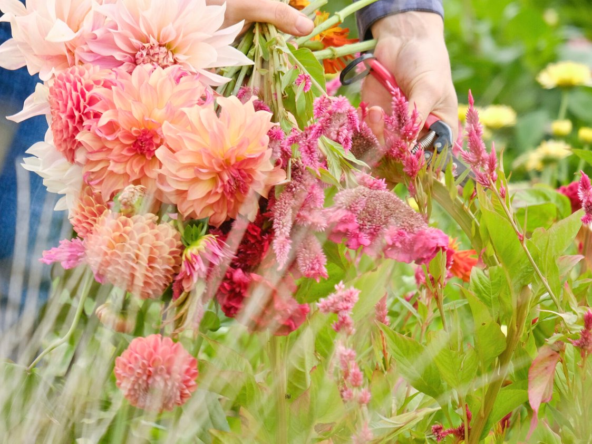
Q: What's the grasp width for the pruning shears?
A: 7.0 cm
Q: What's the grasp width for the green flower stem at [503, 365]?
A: 0.8 cm
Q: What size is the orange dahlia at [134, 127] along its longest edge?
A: 11.5 cm
